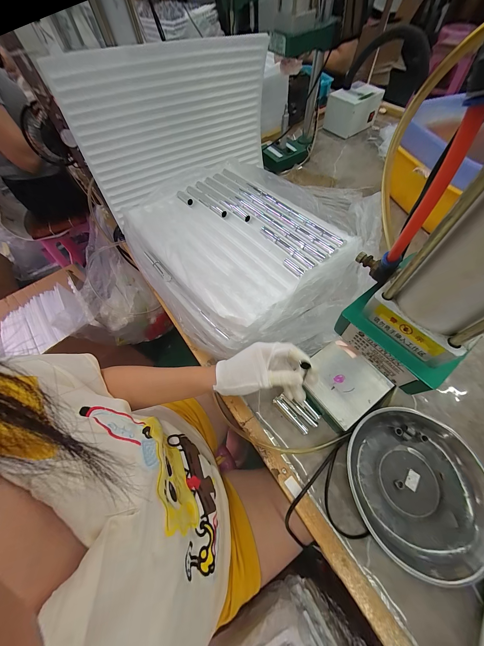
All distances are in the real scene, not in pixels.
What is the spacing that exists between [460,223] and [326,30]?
817 mm

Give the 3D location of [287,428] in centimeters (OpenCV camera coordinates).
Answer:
(8.3, 19.3, 40.7)

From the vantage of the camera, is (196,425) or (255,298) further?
(196,425)

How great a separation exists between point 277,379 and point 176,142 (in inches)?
25.55

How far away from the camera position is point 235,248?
18.24 inches

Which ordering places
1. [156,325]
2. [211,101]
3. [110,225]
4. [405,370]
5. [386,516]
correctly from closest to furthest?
[405,370]
[386,516]
[211,101]
[110,225]
[156,325]

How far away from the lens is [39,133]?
57.7 centimetres

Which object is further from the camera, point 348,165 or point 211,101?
point 348,165

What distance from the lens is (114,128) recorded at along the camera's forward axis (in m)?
0.50

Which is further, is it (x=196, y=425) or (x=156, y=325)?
(x=156, y=325)

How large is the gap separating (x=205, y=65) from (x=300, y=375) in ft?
2.28

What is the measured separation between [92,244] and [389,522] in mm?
1031

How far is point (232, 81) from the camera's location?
562mm

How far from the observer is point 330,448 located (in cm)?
38.3

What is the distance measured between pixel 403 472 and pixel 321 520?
15.7cm

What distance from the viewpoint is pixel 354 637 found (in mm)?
413

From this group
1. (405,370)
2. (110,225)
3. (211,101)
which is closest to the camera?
(405,370)

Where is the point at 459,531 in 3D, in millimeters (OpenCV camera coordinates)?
(315, 302, 324)

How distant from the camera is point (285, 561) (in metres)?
0.42

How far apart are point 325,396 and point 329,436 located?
0.08 metres

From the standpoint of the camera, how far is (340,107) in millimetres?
786

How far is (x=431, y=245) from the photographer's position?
0.14m

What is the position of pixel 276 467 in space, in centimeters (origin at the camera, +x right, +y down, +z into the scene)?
(5.6, 23.2, 35.8)
